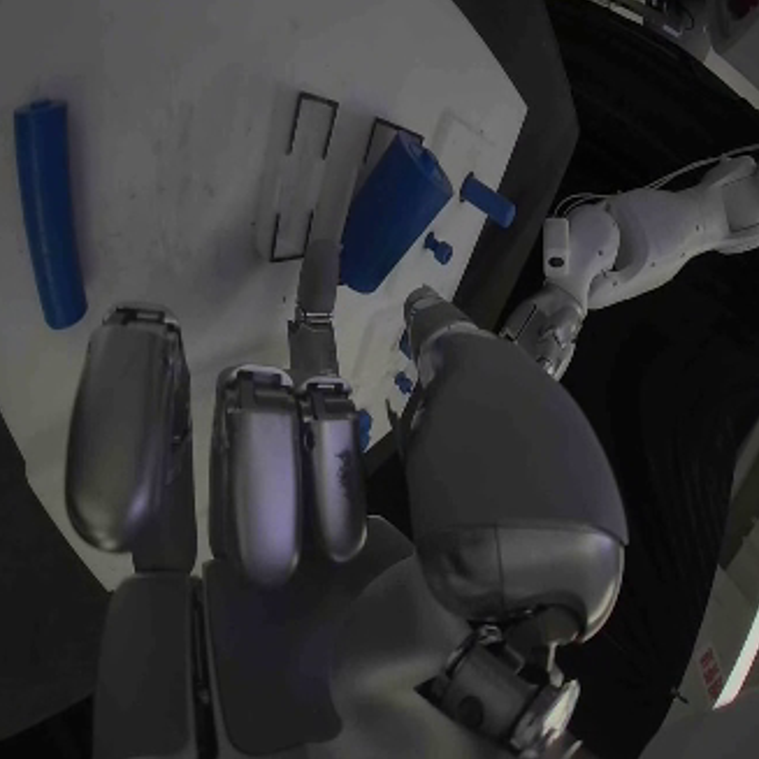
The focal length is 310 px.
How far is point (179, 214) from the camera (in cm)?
9.6
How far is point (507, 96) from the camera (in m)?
0.22
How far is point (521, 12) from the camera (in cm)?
17.5
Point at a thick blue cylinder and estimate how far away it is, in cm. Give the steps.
Position in the image: (405, 191)
Endpoints: (356, 195), (417, 238)
Apparent size = √((417 - 356)² + (238 - 195)²) = 75 px
Real size ≈ 3.1 cm
Depth = focal length × real size / apparent size = 310 × 3.1 / 75 = 12.8 cm
